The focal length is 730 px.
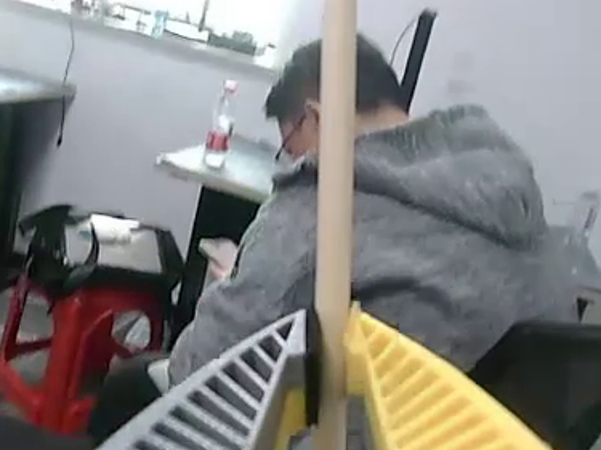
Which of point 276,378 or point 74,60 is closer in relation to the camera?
point 276,378

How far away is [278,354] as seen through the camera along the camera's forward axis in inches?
4.78

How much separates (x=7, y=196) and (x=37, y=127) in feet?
0.75

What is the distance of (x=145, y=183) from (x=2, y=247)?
1.635ft

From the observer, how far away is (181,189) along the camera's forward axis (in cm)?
224.2

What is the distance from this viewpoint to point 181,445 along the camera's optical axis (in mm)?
96

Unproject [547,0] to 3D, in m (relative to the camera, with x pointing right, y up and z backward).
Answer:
(0.669, 0.609, -1.919)

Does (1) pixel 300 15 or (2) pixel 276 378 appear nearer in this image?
(2) pixel 276 378

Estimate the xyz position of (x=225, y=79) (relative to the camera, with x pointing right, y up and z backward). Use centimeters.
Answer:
(-22.2, 43.0, -215.7)

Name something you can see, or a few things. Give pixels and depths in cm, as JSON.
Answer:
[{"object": "single wooden chopstick", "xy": [334, 172], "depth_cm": 14.0}]

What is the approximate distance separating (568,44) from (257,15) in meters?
0.90

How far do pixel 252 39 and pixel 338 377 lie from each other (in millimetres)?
2126

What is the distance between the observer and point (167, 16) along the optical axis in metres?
2.22

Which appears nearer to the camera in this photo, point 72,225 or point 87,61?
point 72,225

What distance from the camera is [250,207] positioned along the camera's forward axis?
187.8 cm

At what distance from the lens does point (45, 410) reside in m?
1.71

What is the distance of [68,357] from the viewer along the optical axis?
1.66m

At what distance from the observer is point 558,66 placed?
6.380 feet
